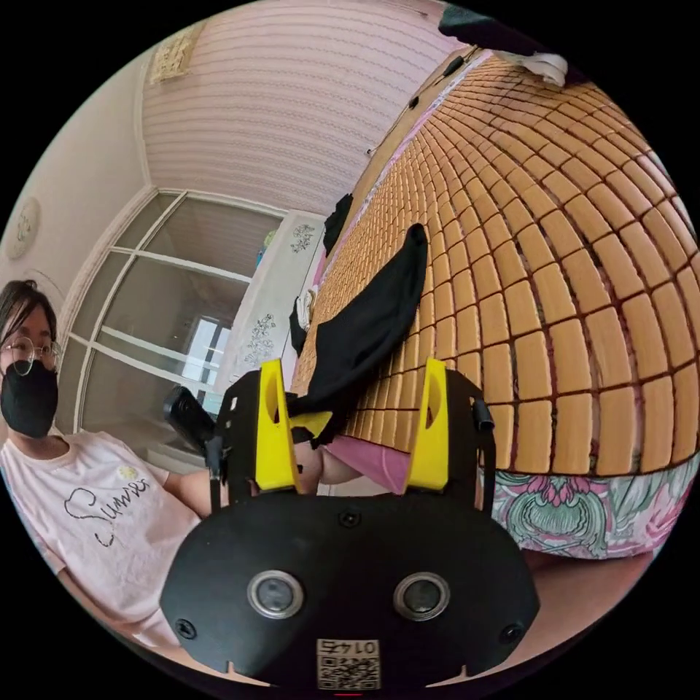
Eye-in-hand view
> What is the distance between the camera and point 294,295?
162.5 centimeters
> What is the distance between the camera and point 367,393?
29.5 centimeters
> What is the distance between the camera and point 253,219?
185.7 centimeters
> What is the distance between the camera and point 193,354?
145.9 centimeters
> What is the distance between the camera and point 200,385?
132.0 centimeters
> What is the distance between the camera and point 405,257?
27.0 centimeters
